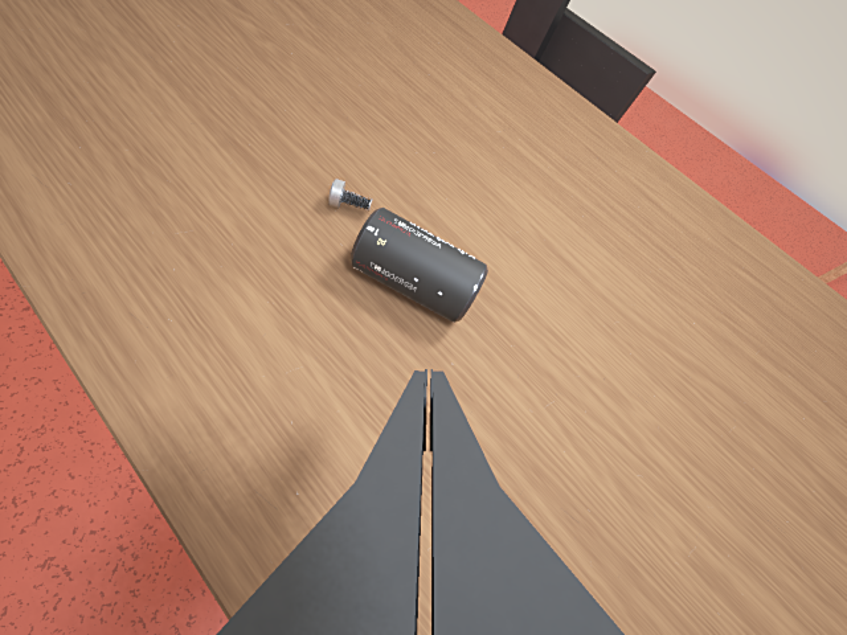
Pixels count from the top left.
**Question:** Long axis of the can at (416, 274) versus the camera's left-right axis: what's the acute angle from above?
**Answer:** 23 deg

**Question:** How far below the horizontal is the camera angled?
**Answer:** 52 deg

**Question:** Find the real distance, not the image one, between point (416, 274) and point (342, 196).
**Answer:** 143 millimetres

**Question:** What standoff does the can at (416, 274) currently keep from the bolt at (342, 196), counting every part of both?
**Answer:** 36 millimetres

